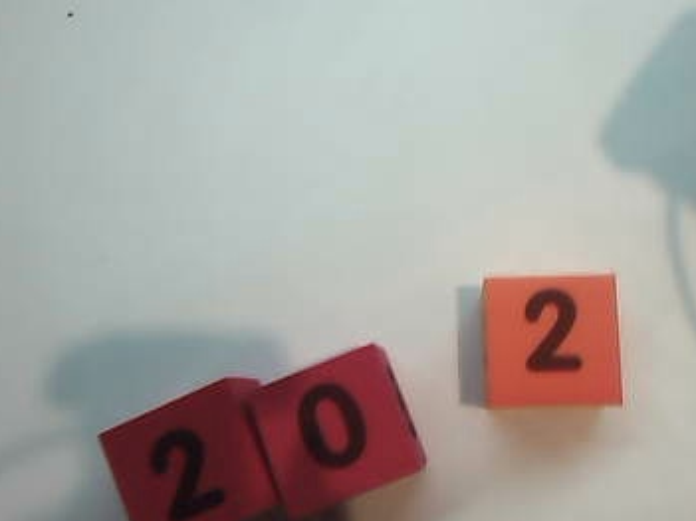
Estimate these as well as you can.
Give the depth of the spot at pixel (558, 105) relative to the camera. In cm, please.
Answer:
39.9 centimeters, roughly.
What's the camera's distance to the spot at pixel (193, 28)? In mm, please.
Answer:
It's 428 millimeters away.
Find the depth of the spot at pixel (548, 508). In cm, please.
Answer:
Its depth is about 37.2 centimeters.
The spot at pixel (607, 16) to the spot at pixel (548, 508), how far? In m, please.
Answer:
0.222 meters or so.
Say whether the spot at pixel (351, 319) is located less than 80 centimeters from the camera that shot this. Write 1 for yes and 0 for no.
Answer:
1
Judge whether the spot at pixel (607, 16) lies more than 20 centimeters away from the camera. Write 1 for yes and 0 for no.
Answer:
1
